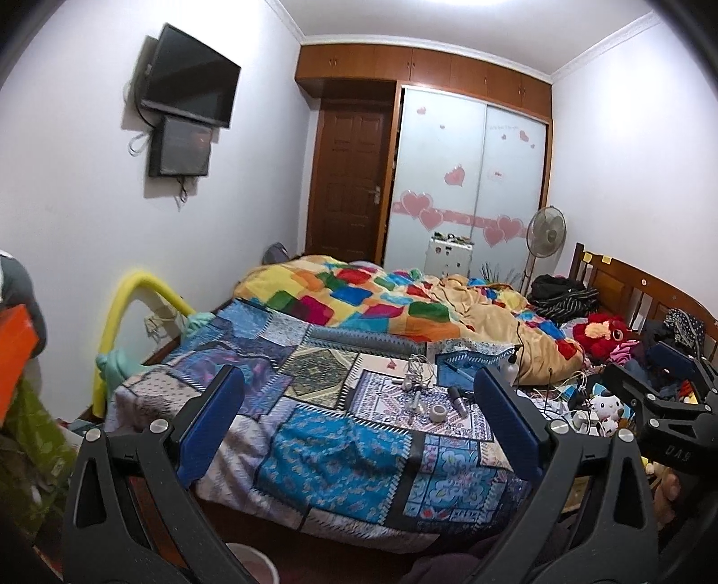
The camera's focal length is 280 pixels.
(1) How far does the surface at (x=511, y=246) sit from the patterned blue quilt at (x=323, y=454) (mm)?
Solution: That's roughly 2517 millimeters.
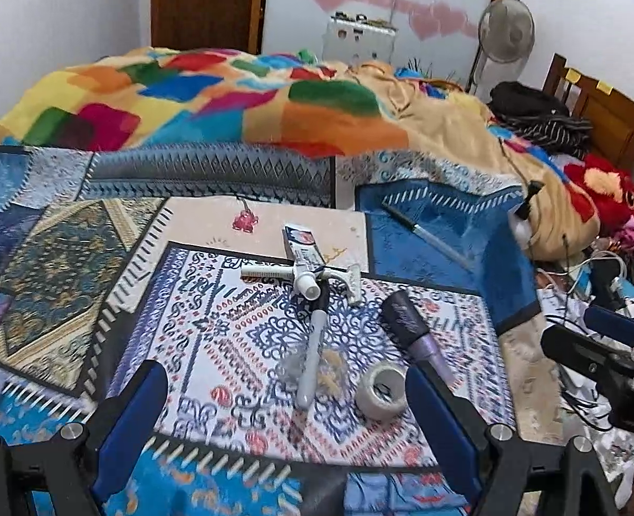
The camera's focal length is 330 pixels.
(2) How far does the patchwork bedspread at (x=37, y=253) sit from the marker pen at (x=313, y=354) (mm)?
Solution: That's roughly 309 millimeters.
